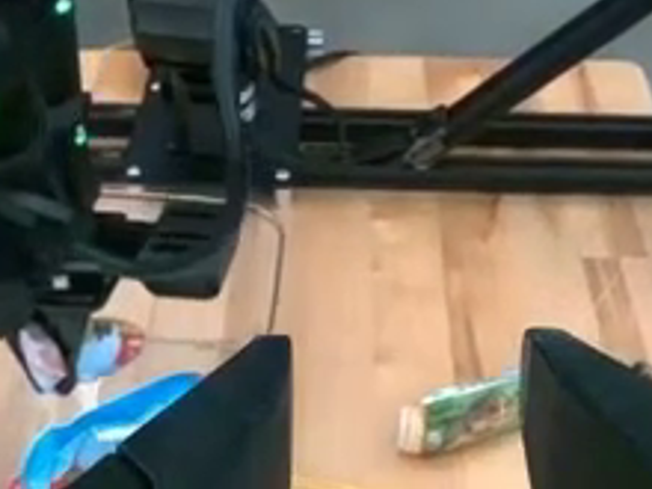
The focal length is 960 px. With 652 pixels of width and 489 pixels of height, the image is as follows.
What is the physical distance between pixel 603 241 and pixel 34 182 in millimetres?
441

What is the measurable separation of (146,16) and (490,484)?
13.67 inches

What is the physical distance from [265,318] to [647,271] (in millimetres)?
261

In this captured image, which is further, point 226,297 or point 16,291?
point 226,297

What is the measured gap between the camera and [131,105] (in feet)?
2.494

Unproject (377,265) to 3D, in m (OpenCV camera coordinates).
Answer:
(0.035, 0.014, 0.655)

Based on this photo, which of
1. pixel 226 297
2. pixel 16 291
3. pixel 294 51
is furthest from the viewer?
pixel 294 51

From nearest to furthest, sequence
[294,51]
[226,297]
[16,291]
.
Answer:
[16,291], [226,297], [294,51]

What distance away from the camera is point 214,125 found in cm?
68.5

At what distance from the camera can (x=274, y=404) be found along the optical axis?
8.7 centimetres

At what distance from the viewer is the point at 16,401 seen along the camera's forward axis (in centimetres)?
56.4

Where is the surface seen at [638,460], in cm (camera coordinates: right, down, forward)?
(2.4, 1.6, 7.4)

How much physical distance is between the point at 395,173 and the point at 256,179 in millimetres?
102

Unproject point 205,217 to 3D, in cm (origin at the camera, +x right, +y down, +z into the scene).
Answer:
(-5.4, -1.2, 42.9)

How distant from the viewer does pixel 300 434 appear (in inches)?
21.76

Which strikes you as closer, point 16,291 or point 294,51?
point 16,291

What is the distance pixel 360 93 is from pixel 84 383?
358 mm

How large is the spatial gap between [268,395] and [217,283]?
33.0 centimetres

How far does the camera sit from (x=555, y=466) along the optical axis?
9.0cm

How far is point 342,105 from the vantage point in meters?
0.781

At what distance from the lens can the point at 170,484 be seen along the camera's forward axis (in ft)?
0.223

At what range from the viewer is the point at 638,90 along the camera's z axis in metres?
0.817
